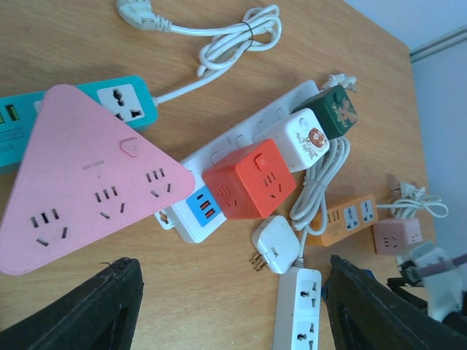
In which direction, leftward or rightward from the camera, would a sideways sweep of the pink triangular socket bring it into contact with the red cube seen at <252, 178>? Rightward
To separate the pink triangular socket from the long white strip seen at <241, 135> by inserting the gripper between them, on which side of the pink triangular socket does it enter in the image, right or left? Right
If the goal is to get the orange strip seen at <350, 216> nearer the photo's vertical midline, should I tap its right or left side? Right
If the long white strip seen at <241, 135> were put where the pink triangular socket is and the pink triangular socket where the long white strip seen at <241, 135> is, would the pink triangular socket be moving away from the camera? Yes
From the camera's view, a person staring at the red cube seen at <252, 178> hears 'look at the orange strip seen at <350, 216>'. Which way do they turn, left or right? Right
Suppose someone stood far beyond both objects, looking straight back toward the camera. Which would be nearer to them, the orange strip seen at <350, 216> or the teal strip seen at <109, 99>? The orange strip
